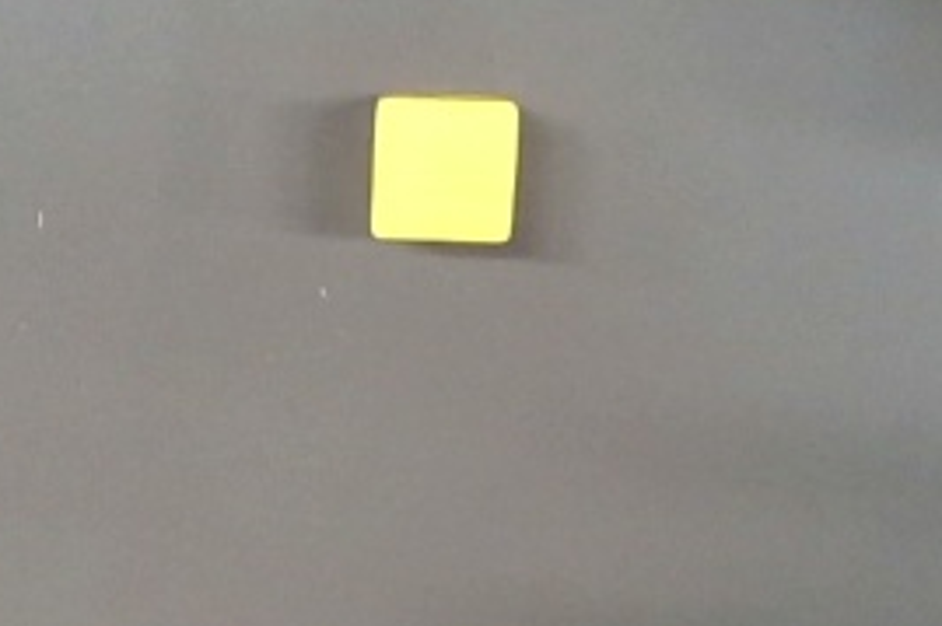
Operator: The small bright yellow cube: how wide?
Robot: The small bright yellow cube is roughly 5.0 centimetres across.
Operator: How much distance separates the camera from the small bright yellow cube?
Robot: The camera sees the small bright yellow cube at a depth of 47.8 centimetres.
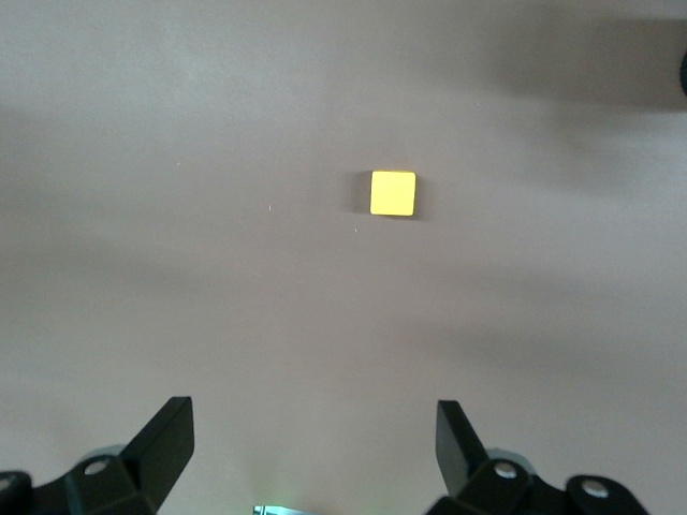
Operator: How much distance separates the camera from the small bright yellow cube?
Robot: The camera sees the small bright yellow cube at a depth of 48.3 centimetres.
